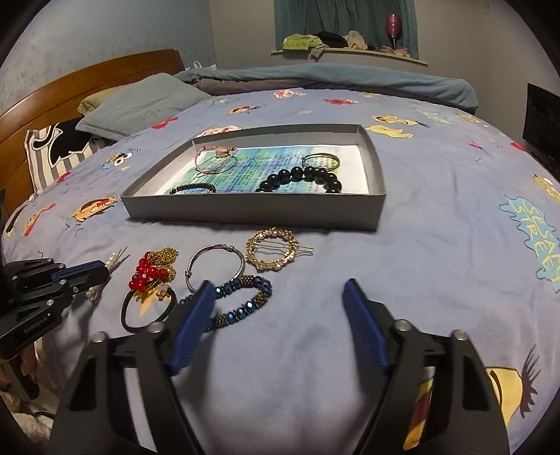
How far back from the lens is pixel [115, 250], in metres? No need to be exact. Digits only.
0.18

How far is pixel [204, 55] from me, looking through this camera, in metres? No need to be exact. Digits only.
1.59

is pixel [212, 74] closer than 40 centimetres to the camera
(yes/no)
No

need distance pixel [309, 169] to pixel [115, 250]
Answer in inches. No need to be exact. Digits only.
9

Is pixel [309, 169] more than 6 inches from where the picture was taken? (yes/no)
Yes

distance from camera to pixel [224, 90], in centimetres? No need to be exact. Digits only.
104

